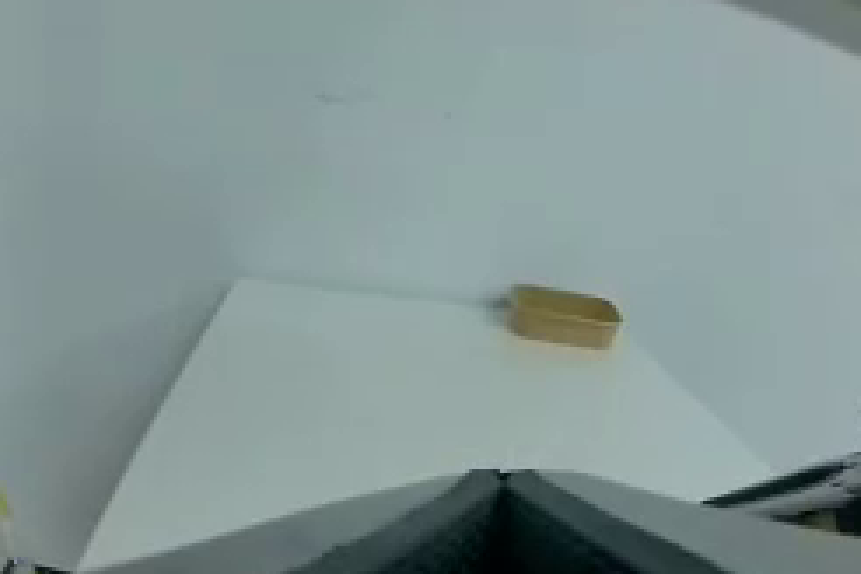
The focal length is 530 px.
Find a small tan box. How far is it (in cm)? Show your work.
Pixel: (554, 316)
Opposite edges: (513, 308), (616, 327)
Apparent span = sqrt((616 - 513)^2 + (327 - 308)^2) = 105 px
Physical span ≈ 15.5 cm
Distance = focal length * physical span / apparent span = 530 * 15.5 / 105 = 78.2 cm
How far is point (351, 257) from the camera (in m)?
0.788
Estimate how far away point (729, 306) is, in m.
0.973
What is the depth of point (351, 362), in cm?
59.1
